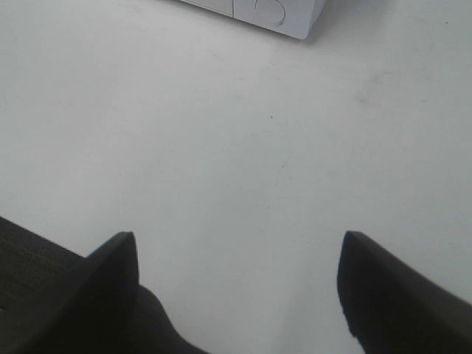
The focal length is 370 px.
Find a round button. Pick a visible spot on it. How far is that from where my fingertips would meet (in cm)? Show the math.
Where the fingertips would meet: pixel (236, 258), depth ~ 12.0 cm
Round button: pixel (274, 14), depth ~ 41.9 cm
Forward = object depth - fingertip depth = 41.9 - 12.0 = 29.9 cm
Right of the fingertips ~ 4.3 cm
Down from the fingertips ~ -20.0 cm
Distance = sqrt(forward**2 + right**2 + down**2) = sqrt(29.9**2 + 4.3**2 + (-20.0)**2) = 36.2 cm
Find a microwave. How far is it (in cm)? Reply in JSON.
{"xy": [290, 18], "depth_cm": 41.4}
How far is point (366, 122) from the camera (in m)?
0.408
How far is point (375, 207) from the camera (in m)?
0.367
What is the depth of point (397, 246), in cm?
35.1
